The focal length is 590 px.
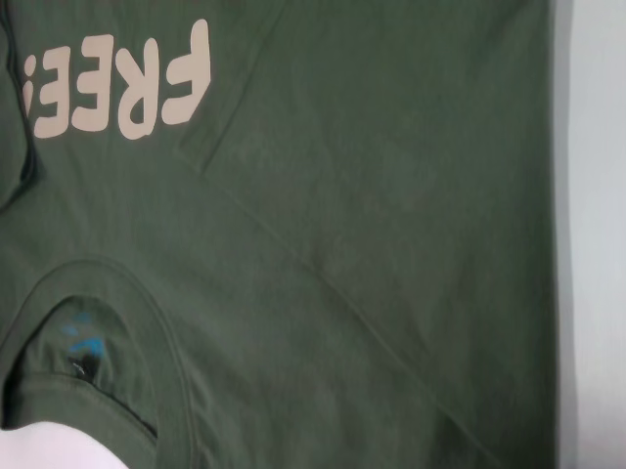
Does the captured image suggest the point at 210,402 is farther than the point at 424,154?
Yes

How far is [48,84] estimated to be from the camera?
360 mm

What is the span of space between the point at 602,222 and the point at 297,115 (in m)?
0.124

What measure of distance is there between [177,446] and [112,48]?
210mm

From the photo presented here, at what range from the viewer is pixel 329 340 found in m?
0.233

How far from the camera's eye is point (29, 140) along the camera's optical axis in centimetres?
36.8

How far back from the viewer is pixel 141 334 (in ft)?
0.977

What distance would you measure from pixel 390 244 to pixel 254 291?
0.070 m

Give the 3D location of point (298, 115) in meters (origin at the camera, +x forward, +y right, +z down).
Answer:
(0.246, -0.008, -0.050)

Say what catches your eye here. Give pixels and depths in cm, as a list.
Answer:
- shirt (372, 245): 22.2 cm

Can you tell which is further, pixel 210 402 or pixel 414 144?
pixel 210 402

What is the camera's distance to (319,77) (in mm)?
240

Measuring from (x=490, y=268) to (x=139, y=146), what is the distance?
195 millimetres

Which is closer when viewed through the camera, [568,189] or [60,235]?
[568,189]

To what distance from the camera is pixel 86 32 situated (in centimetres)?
33.9

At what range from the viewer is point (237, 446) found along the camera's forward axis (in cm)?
25.8

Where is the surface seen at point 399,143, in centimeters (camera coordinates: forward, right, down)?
(21.6, 2.9, -3.4)

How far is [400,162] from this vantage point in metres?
0.216
